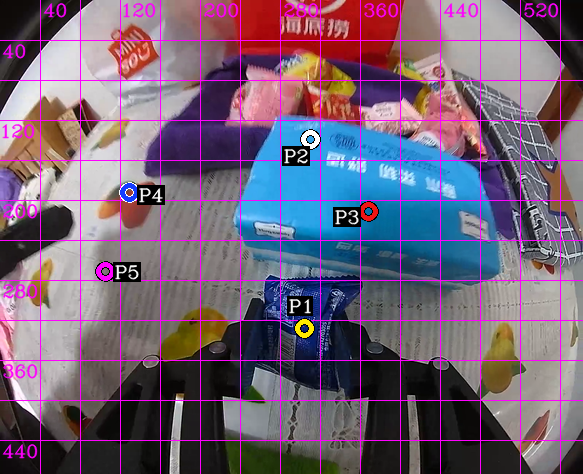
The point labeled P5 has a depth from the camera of 142 millimetres.
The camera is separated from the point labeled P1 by 95 millimetres.
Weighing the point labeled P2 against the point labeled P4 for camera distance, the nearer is the point labeled P2.
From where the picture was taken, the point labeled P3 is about 99 millimetres away.
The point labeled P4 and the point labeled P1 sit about 209 millimetres from each other.
